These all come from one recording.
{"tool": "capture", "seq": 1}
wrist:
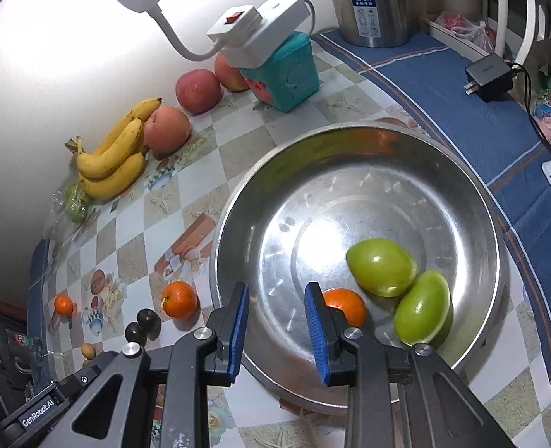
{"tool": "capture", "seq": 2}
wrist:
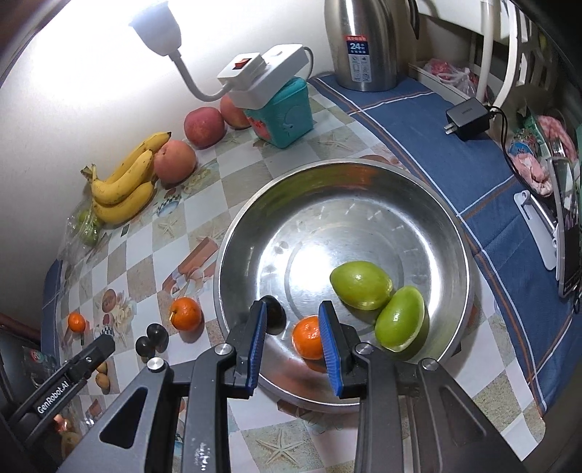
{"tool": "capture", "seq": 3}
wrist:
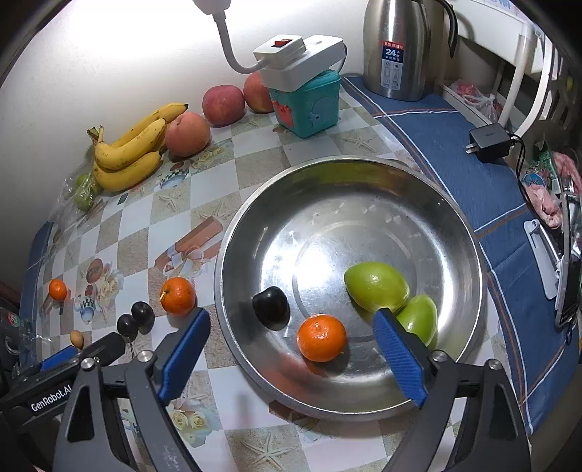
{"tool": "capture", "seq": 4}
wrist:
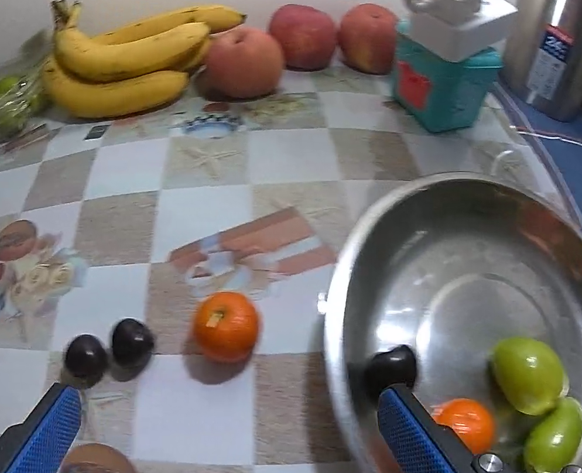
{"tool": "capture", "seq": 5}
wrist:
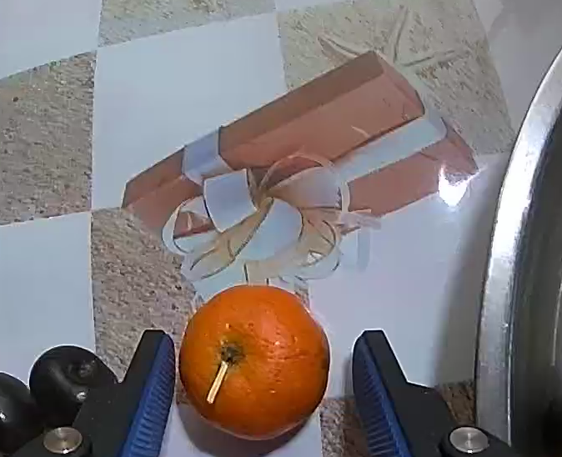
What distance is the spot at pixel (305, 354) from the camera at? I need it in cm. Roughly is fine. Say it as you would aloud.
eleven centimetres
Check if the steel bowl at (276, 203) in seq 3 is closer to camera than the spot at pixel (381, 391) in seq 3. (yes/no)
no
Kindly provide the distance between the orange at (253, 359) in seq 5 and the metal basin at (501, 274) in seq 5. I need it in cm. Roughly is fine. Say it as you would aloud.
six centimetres
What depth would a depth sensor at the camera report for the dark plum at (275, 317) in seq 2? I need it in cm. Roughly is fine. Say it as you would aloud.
nineteen centimetres
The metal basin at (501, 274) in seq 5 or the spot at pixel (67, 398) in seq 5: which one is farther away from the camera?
the spot at pixel (67, 398) in seq 5
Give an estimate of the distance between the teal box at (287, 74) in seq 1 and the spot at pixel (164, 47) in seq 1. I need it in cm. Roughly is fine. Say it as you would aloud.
twenty-five centimetres
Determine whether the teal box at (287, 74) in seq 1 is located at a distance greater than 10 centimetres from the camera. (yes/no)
yes
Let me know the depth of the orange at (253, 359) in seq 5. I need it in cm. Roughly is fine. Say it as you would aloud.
eleven centimetres
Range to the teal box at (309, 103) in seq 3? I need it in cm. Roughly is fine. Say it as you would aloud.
twenty-three centimetres
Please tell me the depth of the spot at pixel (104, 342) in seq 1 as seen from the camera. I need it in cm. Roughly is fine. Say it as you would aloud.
twenty-four centimetres
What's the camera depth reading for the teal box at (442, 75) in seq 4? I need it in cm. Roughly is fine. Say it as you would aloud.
twenty-five centimetres
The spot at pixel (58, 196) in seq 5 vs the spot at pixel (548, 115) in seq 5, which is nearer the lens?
the spot at pixel (548, 115) in seq 5
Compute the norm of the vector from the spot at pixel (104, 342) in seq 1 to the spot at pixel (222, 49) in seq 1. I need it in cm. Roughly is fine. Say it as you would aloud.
forty centimetres
